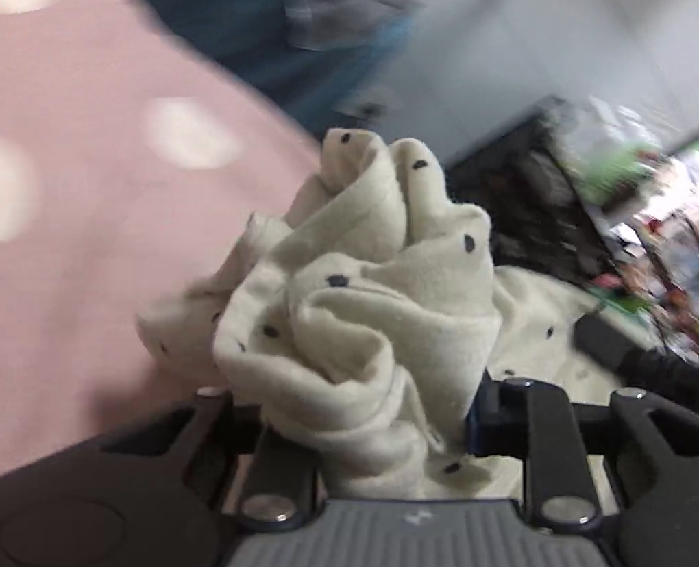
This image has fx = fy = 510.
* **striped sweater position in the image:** Not visible
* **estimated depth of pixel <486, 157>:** 45.4 inches
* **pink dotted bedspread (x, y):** <1, 86>
